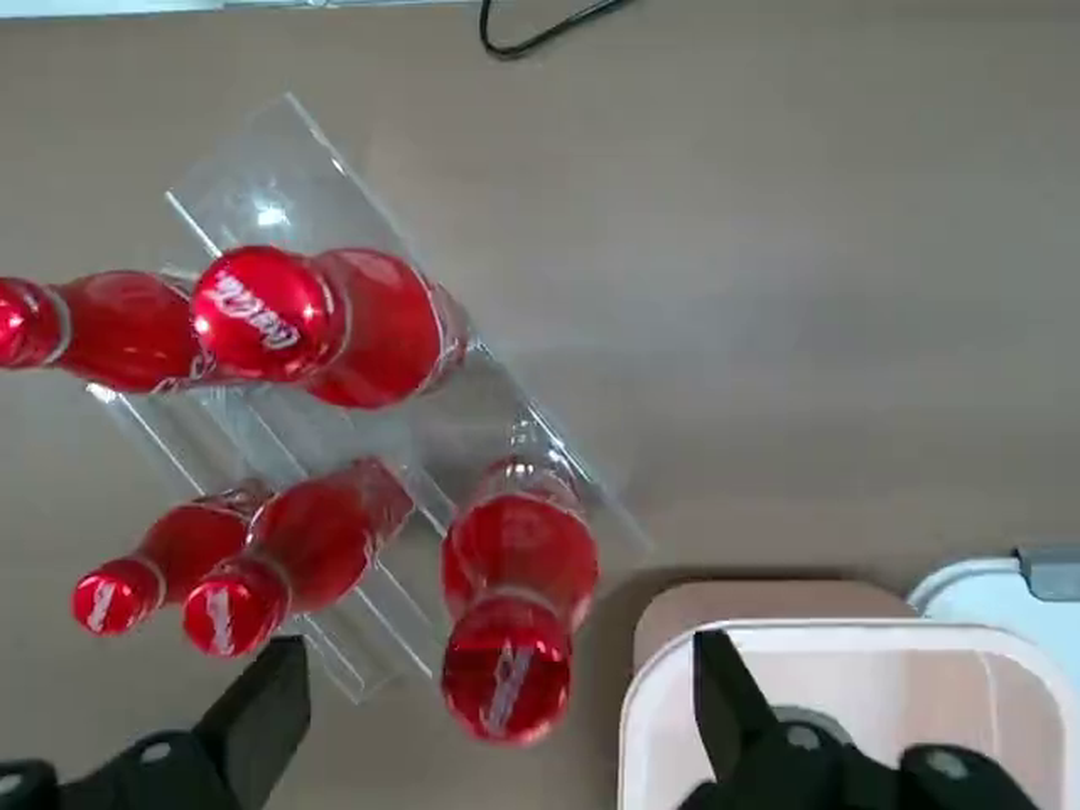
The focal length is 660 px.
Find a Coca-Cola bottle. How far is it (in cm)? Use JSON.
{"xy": [507, 616], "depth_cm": 14.2}
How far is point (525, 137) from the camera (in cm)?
44.8
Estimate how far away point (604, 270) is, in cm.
45.5
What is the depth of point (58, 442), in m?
0.471
